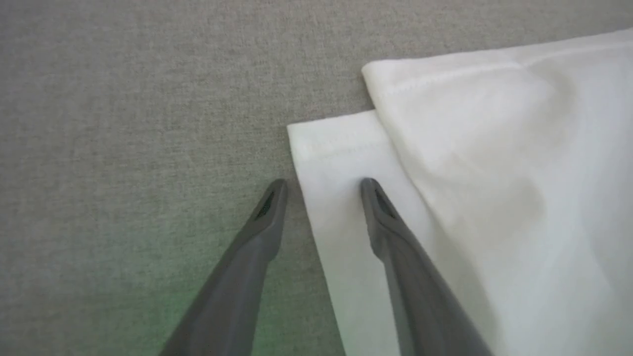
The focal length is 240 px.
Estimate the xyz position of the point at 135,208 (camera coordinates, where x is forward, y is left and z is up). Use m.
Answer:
(0.095, 0.071, -0.015)

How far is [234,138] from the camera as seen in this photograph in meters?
0.102

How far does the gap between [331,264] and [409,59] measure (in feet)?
0.331

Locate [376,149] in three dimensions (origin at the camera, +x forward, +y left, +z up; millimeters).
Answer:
(124, -31, 11)

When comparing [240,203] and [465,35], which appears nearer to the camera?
[240,203]

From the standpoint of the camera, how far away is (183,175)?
0.098 m

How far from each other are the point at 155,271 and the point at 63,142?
0.216ft

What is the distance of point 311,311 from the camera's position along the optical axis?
95 millimetres

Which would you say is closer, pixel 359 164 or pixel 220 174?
pixel 220 174

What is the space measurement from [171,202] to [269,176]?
0.131ft

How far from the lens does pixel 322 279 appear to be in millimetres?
97

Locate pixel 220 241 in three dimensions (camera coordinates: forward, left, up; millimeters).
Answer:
(96, 37, -28)

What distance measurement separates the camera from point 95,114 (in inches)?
3.89

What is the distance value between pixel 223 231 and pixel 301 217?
1.23 inches

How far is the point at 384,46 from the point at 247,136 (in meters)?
0.077

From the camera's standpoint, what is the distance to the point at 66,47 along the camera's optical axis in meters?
0.103

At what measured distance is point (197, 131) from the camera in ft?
0.331

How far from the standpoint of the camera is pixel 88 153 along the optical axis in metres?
0.096

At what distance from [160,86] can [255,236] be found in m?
0.078

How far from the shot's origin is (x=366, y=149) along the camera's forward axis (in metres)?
0.123

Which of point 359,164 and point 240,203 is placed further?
point 359,164
